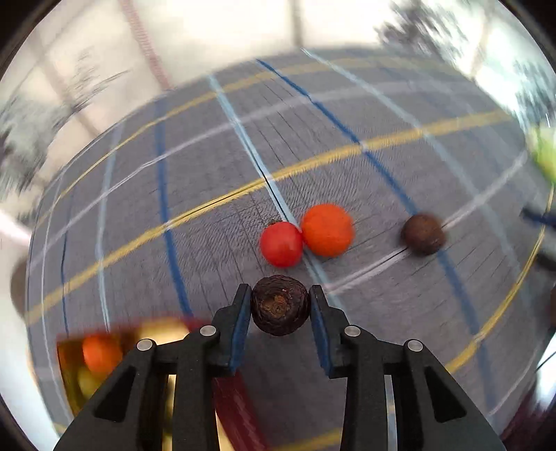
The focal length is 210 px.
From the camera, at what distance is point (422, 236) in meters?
0.13

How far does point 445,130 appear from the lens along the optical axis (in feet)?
0.63

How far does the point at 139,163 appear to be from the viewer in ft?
0.73

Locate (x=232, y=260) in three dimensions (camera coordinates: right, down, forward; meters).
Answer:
(-0.035, 0.019, 0.156)

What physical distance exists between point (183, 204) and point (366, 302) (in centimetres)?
17.4

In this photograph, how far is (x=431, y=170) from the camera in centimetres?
17.0

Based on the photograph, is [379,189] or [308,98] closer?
[379,189]

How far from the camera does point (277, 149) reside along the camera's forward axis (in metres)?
0.20

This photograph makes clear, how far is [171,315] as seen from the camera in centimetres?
14.3

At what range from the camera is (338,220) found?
5.08 inches

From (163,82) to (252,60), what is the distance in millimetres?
425

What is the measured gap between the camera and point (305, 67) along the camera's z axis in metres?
0.28

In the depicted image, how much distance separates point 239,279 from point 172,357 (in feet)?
0.29

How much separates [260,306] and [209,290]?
0.06 m

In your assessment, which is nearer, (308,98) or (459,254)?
(459,254)

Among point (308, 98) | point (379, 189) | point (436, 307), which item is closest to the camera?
point (436, 307)

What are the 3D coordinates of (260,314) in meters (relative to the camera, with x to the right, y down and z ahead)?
(-0.010, 0.041, 0.106)
